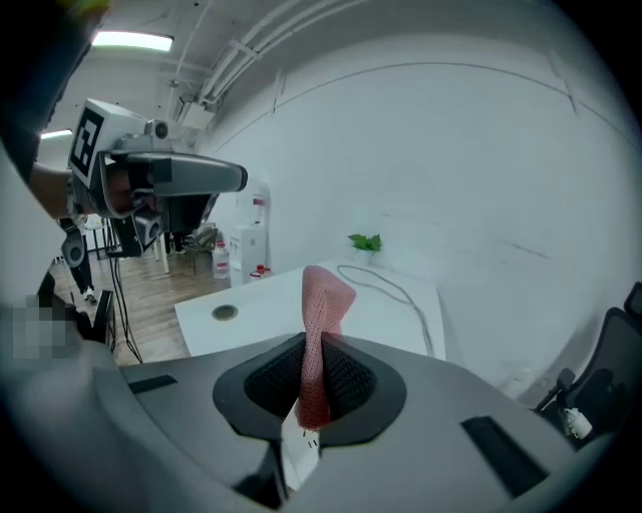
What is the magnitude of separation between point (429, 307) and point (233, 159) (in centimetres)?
270.3

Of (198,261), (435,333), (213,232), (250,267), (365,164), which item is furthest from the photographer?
(198,261)

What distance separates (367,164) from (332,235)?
51.9cm

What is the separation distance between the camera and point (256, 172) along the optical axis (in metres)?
1.500

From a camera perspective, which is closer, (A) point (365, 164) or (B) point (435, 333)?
(B) point (435, 333)

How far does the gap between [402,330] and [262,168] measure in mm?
1784

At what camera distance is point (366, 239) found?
856mm

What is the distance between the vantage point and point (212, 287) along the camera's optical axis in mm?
1784

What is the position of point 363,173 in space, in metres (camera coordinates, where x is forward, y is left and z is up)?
(0.850, -0.270, 0.522)

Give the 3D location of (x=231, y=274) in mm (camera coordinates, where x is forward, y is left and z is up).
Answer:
(1519, 971, -177)

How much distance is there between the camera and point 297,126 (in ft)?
3.533

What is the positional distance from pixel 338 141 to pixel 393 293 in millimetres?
1020

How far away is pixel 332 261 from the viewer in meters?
0.896

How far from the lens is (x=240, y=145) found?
1.673m

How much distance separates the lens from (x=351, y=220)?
0.951 metres

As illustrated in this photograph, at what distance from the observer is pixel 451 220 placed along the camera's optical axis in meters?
0.615

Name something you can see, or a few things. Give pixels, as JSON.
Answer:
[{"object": "cord", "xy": [392, 287]}, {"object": "cloth", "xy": [324, 298]}]

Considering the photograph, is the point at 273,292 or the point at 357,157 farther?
the point at 357,157
